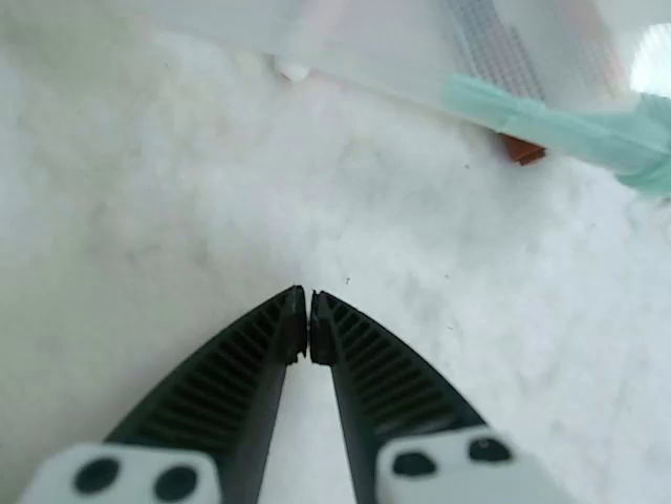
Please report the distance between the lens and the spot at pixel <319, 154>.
18 cm
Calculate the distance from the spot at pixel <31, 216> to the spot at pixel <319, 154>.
10 cm
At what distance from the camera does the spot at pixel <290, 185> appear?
17 cm
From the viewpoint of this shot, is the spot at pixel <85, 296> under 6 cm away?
no
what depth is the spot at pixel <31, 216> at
15 cm
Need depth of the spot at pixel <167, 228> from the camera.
16 cm
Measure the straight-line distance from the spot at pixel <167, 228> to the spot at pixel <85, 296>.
3 cm
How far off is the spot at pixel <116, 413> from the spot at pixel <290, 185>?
9 cm
